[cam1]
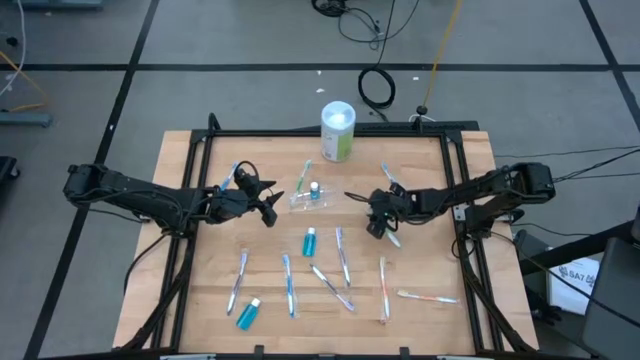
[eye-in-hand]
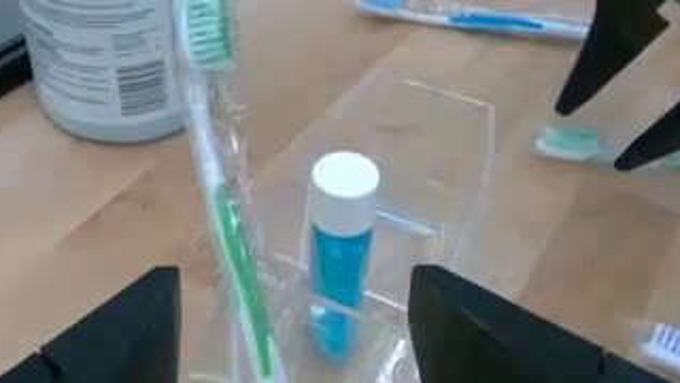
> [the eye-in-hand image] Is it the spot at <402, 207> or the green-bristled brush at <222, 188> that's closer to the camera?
the green-bristled brush at <222, 188>
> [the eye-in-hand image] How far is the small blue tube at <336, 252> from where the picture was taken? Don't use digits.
twenty-four centimetres
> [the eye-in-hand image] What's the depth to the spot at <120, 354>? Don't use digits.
seven centimetres
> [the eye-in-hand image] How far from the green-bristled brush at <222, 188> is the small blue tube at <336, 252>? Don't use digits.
six centimetres
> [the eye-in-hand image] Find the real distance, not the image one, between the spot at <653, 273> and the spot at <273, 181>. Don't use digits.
nineteen centimetres
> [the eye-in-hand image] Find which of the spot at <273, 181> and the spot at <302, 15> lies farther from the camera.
the spot at <302, 15>
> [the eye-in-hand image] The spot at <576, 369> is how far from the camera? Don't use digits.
eight centimetres
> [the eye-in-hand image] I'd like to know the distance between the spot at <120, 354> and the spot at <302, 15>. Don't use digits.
forty-three centimetres
